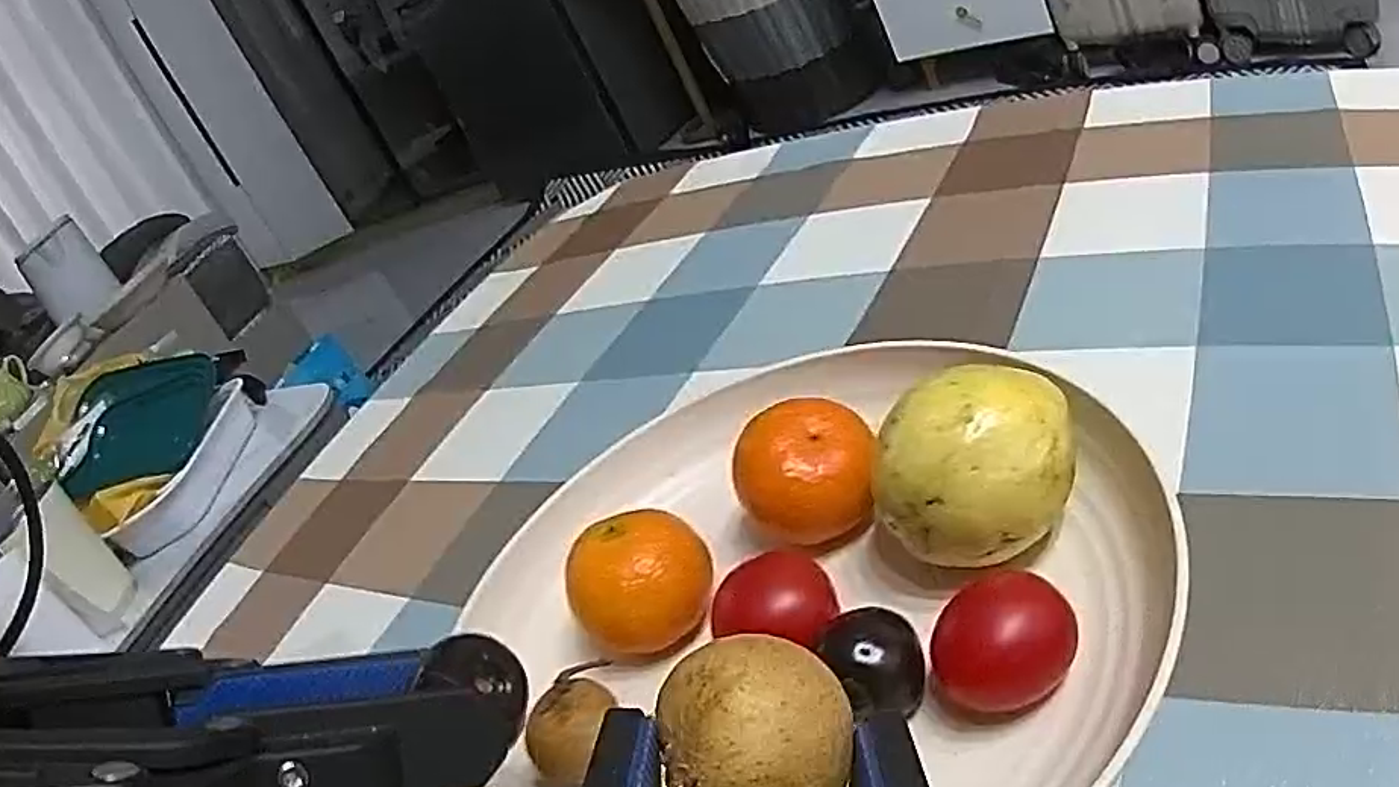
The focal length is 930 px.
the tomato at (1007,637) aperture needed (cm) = 3
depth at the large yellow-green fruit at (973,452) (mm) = 216
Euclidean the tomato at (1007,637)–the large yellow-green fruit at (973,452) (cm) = 5
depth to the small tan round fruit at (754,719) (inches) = 5
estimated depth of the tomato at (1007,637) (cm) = 20
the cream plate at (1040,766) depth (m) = 0.20
